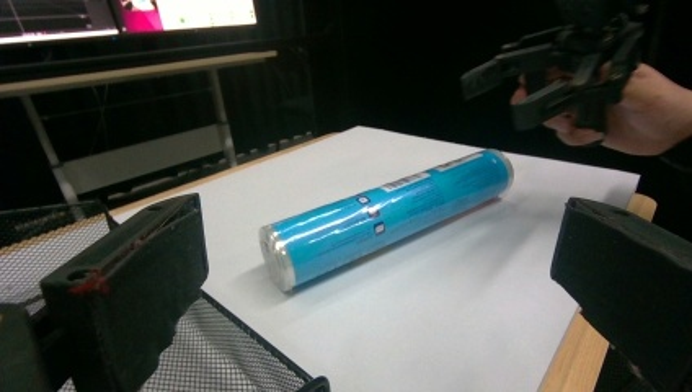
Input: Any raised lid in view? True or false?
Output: False.
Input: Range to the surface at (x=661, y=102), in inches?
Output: 11.6 inches.
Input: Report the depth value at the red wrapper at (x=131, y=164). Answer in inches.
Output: I can't see the red wrapper here.
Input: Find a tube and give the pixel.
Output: (x=392, y=214)
